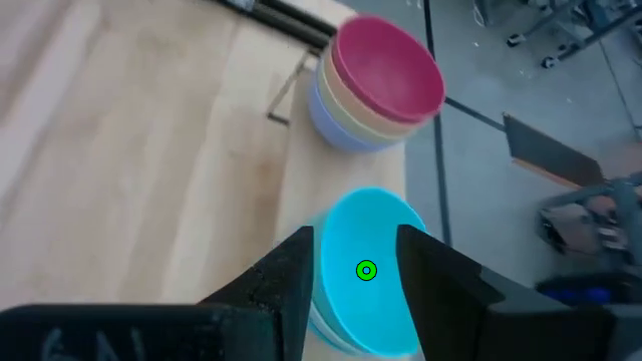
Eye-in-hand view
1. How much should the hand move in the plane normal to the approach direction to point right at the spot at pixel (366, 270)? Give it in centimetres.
Right: 4.1 cm / down: 17.2 cm
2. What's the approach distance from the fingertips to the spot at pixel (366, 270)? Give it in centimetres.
Approximately 22.4 cm
